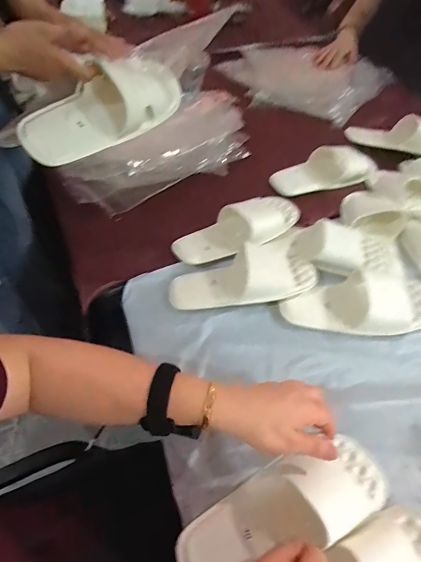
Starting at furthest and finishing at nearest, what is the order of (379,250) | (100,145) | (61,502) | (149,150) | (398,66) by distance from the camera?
(398,66)
(149,150)
(379,250)
(100,145)
(61,502)

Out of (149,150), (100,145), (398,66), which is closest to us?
(100,145)

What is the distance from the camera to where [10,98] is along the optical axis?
60.9cm

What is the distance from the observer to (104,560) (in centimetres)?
46.6

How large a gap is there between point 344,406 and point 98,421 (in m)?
0.317

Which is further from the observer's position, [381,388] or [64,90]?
[64,90]

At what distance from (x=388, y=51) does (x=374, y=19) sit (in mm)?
108

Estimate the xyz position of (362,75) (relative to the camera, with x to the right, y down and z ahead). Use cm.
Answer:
(44.0, -59.4, 105.6)

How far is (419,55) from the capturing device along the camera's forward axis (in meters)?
1.066

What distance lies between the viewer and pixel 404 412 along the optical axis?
18.82 inches

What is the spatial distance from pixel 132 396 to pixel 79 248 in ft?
1.446

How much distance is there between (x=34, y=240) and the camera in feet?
2.232

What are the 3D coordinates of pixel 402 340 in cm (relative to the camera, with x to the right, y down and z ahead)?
(28.7, 8.9, 54.4)

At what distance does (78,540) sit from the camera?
0.468 meters

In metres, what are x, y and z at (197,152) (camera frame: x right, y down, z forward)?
(-0.026, -0.262, 0.745)

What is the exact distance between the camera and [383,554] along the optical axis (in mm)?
369

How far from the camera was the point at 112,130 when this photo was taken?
56.2cm

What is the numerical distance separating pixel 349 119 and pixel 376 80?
215 mm

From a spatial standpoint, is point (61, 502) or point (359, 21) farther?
point (359, 21)

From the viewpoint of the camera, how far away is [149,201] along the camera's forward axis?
0.724m

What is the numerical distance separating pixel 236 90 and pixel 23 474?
3.297ft

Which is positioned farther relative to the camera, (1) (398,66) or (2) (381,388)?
(1) (398,66)

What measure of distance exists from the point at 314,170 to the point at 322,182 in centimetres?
3.1
